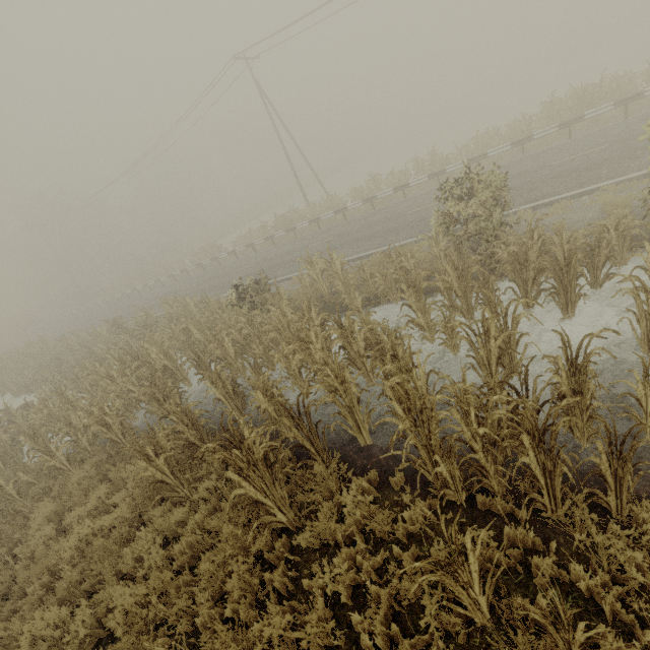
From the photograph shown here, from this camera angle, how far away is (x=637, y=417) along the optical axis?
13.7 ft

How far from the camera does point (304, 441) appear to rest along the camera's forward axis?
5262mm

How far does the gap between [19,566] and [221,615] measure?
549 centimetres

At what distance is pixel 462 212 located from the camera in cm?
823

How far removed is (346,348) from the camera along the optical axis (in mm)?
6973

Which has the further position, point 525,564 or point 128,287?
point 128,287

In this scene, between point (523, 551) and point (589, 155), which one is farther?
point (589, 155)

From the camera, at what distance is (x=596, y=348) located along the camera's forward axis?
13.1 ft

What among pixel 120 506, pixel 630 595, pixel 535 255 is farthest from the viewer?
pixel 535 255

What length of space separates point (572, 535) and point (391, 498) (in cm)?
220

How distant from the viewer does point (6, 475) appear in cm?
1017

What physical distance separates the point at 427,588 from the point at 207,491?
4223 mm

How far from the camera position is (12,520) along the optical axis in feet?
27.6

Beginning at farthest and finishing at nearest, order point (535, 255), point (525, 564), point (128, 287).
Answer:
point (128, 287) > point (535, 255) > point (525, 564)

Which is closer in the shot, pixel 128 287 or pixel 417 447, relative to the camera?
pixel 417 447

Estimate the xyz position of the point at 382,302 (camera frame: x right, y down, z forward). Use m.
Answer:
(1.81, -0.72, 10.23)

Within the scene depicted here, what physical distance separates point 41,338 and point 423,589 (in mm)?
30262

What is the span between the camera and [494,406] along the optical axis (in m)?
4.72
